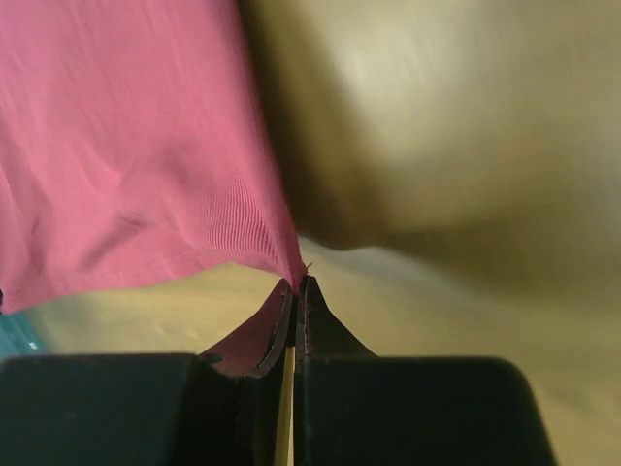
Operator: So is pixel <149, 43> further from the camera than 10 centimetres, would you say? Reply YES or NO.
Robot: YES.
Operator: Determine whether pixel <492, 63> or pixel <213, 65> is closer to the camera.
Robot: Pixel <492, 63>.
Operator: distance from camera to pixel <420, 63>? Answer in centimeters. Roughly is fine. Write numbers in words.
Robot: Twelve centimetres.
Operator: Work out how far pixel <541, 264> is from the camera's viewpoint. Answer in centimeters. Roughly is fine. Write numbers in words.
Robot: Twelve centimetres.
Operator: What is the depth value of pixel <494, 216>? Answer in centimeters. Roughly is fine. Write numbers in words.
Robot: Thirteen centimetres.
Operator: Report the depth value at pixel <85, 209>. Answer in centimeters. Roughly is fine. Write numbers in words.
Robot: Twenty-eight centimetres.
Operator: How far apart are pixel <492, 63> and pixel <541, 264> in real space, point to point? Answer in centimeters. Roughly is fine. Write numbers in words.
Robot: Six centimetres.
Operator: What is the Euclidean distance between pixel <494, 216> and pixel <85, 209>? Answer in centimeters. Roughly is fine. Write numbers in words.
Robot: Twenty-seven centimetres.
